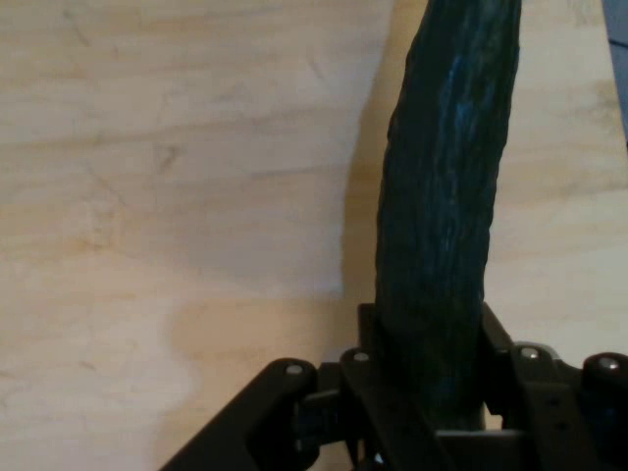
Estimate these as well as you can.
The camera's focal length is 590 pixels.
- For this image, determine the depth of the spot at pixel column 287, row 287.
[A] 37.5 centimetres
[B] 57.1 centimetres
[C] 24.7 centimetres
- [C] 24.7 centimetres
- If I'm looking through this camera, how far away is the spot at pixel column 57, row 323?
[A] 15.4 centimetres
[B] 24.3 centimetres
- [B] 24.3 centimetres
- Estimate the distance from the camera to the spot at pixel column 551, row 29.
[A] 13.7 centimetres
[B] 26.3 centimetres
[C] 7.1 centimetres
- [B] 26.3 centimetres
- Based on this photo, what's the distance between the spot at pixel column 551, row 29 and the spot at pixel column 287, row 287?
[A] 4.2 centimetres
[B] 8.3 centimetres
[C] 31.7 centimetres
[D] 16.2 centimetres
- [D] 16.2 centimetres
